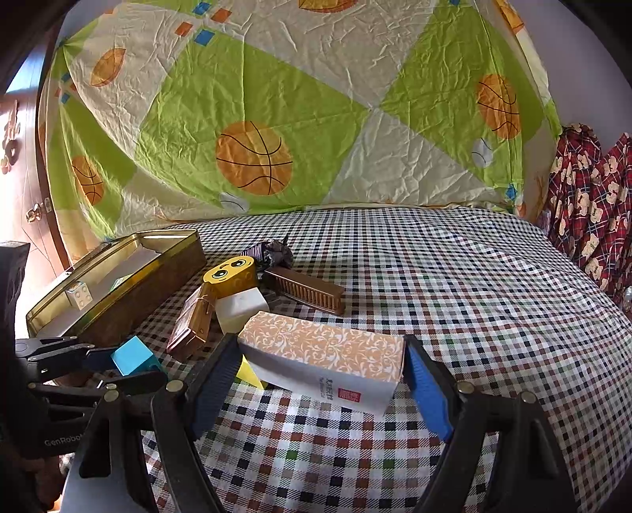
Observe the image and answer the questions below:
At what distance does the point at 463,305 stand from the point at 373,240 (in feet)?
0.591

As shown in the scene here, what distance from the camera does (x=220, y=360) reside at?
0.290ft

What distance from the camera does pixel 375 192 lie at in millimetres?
461

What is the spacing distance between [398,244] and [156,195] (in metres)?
0.542

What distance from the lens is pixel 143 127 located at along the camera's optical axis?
36.1 cm

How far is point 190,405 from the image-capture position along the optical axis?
2.48 inches

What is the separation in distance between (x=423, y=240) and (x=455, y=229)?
8.6 centimetres

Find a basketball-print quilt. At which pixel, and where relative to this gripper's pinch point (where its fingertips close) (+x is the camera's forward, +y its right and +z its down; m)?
(277, 118), offset (0.254, -0.079, -0.321)

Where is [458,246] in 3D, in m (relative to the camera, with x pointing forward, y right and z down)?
(0.324, 0.210, -0.039)

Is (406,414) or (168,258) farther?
(168,258)

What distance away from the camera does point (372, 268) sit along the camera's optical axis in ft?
0.929

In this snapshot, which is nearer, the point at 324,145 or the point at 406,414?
the point at 406,414

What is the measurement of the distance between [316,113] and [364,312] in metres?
0.369

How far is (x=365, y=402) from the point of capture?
0.102 m

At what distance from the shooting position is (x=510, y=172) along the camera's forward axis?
1.280 feet

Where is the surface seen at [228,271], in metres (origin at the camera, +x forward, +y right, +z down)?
(0.241, -0.094, -0.001)

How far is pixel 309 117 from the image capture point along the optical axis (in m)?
0.383

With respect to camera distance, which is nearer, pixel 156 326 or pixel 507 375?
pixel 507 375
